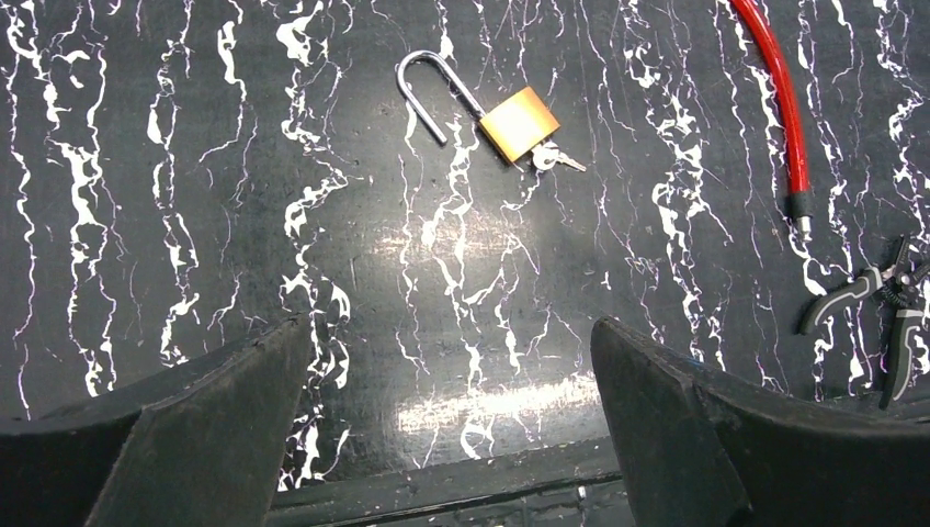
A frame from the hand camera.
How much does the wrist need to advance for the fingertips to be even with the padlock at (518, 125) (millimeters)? 265
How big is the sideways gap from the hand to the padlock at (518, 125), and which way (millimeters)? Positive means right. +54
